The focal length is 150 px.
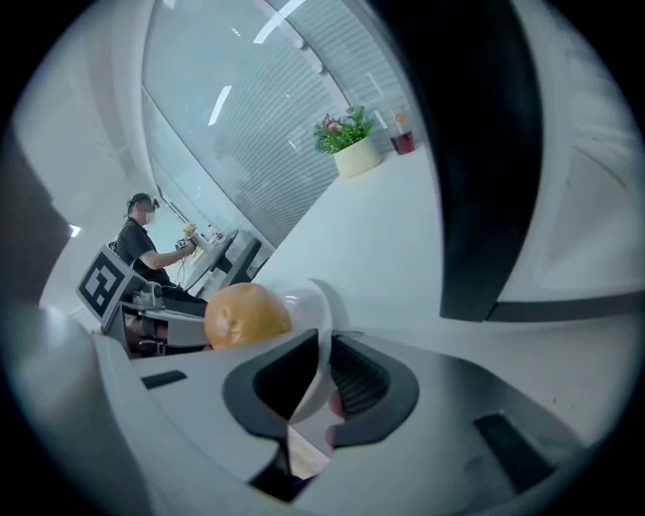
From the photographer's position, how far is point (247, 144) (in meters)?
0.616

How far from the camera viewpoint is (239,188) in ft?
3.039

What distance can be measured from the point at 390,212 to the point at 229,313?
212mm

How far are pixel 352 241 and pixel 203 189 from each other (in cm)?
164.1

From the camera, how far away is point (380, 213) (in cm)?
20.0

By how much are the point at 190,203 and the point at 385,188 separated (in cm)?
239.6

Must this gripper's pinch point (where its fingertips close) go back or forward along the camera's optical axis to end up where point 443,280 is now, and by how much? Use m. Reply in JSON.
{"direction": "back", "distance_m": 0.058}

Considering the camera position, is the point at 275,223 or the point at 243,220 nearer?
the point at 275,223

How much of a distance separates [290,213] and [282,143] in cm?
41.3

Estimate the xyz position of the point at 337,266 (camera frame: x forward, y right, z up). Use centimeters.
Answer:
(17.4, 1.6, -1.4)

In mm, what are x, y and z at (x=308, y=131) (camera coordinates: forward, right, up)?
(473, -54, 457)

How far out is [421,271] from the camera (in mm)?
112

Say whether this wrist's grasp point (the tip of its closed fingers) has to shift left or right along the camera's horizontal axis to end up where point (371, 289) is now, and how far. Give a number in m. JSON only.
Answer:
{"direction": "right", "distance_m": 0.049}

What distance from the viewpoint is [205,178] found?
997 mm

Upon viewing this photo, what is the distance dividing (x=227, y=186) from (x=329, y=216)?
1084 millimetres

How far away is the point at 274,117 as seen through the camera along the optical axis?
18.28 inches

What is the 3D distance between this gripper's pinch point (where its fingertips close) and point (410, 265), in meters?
0.095

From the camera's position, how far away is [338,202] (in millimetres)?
309

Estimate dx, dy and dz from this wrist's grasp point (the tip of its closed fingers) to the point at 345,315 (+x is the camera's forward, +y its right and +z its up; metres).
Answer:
(0.020, 0.026, -0.001)

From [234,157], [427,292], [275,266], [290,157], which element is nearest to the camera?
[427,292]

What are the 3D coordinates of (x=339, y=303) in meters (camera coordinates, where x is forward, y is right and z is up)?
(0.139, 0.015, -0.047)

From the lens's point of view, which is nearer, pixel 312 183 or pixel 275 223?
pixel 312 183

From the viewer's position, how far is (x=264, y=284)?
0.763 feet

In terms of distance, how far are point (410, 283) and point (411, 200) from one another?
129 mm

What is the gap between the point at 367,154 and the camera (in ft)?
1.117

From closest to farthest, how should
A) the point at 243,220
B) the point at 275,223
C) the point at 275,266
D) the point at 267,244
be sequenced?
the point at 275,266 < the point at 275,223 < the point at 243,220 < the point at 267,244

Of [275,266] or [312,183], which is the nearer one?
[275,266]
